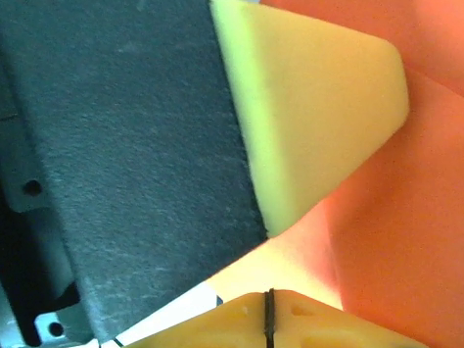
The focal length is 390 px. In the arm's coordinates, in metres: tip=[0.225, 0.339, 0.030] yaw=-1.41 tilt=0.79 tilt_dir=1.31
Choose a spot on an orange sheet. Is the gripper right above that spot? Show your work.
Orange sheet: pixel (439, 223)
Where the gripper would land: (315, 284)
Error right in the image ≈ 0.032 m
Error up in the image ≈ 0.023 m
Image right, in the arm's axes = (cos(yaw), sin(yaw)) = (cos(-1.41), sin(-1.41)) = (0.160, -0.987)
Image up, in the arm's axes = (-sin(yaw), cos(yaw)) = (0.987, 0.160)
Move = error right × image right + error up × image up = 0.032 × (0.160, -0.987) + 0.023 × (0.987, 0.160) = (0.028, -0.028) m
New position = tip + move = (0.225, 0.339) + (0.028, -0.028) = (0.253, 0.311) m
Length of the move = √(0.028² + (-0.028)²) = 0.040 m
Lined up (within 0.02 m)? 0.040 ≥ 0.02, so no
